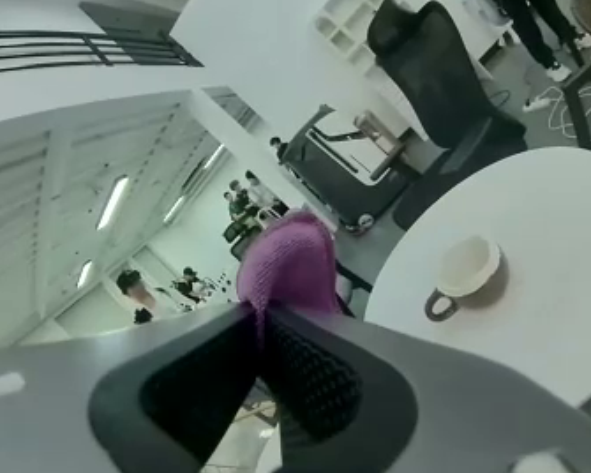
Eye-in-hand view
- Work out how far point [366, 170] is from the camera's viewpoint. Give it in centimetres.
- About 230.6 cm from the camera.
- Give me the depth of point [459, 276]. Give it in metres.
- 0.421 m from the camera.
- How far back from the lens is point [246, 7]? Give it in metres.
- It's about 2.601 m away.
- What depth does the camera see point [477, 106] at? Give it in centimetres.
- Estimated at 89.3 cm.
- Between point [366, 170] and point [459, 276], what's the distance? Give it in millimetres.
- I'd say 2024 mm.
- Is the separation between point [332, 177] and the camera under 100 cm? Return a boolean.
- false
